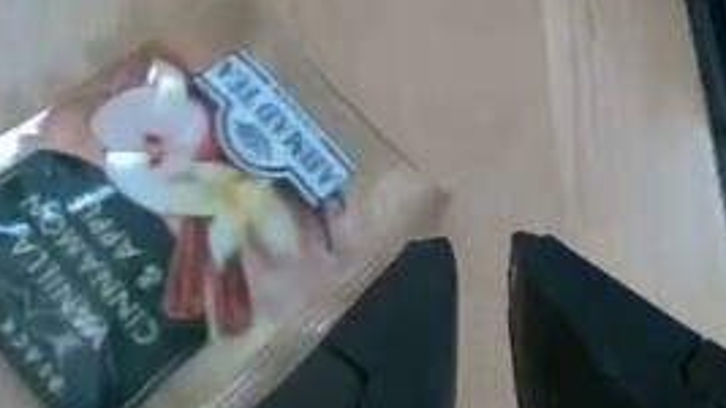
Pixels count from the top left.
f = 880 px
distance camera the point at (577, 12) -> 21.3 centimetres.
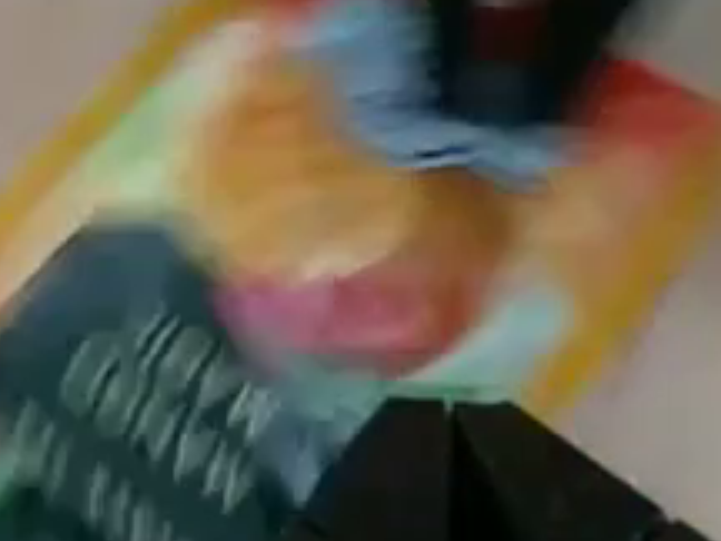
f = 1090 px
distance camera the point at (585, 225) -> 11.7 centimetres.
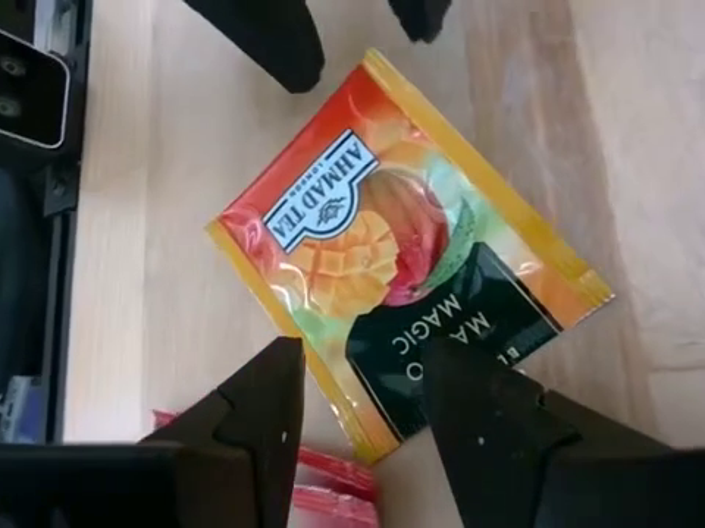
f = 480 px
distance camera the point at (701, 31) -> 9.7 centimetres.
